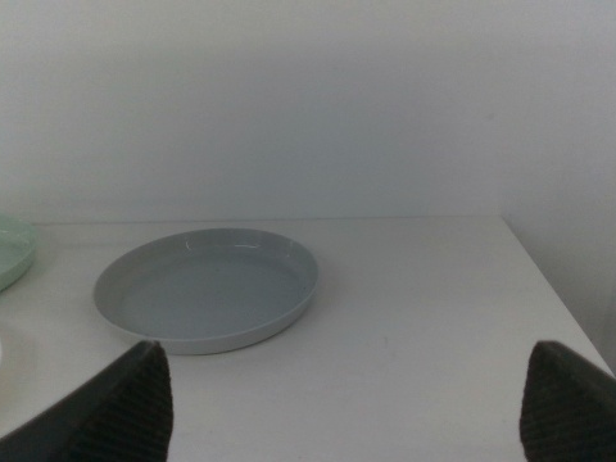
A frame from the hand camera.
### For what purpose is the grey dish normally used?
Holding or serving food

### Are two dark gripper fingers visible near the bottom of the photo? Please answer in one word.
Yes

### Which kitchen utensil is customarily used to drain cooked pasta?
A colander

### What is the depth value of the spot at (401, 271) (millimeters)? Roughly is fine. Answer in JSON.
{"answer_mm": 542}

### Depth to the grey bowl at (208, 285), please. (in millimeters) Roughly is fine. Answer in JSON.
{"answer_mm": 519}

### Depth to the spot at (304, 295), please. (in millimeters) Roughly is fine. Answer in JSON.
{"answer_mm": 490}

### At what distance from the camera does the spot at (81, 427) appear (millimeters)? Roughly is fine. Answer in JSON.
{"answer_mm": 82}

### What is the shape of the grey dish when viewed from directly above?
The grey dish is round.

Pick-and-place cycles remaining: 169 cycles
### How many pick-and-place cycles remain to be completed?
169 cycles

